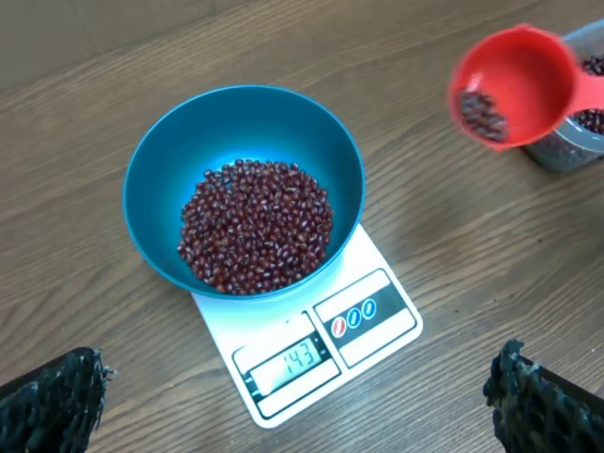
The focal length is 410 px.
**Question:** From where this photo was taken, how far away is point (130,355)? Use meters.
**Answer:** 0.334 m.

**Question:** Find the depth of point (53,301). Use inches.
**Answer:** 13.9 in.

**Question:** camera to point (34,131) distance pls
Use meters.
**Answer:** 0.429 m.

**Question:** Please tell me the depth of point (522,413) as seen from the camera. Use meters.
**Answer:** 0.085 m.

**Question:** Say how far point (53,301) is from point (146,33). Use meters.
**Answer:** 0.321 m.

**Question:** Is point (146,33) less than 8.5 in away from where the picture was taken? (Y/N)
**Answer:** N.

